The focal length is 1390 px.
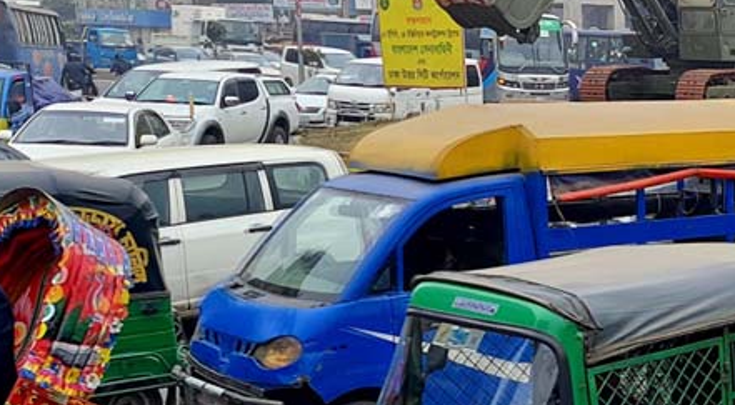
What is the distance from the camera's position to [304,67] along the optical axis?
131 feet

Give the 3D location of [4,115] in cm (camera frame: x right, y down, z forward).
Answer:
(-532, -127, 2048)

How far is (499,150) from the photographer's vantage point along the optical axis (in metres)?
8.08

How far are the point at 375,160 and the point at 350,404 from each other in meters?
1.64

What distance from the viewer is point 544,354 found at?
4493mm

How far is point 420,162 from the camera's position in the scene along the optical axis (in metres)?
7.96

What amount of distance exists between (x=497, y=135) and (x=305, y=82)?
25415 millimetres

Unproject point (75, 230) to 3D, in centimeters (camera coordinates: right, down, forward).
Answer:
(-104, 10, 499)

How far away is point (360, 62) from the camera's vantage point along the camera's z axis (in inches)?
1241

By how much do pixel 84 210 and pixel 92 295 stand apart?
12.2 feet

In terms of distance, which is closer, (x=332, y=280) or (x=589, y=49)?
(x=332, y=280)

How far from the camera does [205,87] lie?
900 inches

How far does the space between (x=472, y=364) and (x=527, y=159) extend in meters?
3.51

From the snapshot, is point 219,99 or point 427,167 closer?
point 427,167

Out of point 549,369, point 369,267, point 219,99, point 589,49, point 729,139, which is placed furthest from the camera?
point 589,49

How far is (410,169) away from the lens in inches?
316

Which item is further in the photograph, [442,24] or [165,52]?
[165,52]

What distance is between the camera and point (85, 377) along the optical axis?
4866 mm

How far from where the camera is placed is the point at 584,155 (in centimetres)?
829

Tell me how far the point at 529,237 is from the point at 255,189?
3.74 m

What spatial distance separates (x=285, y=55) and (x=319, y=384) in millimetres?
37270

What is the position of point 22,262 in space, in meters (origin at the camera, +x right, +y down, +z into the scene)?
(-1.35, 0.23, 5.46)

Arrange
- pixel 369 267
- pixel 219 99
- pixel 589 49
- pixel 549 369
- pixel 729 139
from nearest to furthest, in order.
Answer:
pixel 549 369 < pixel 369 267 < pixel 729 139 < pixel 219 99 < pixel 589 49
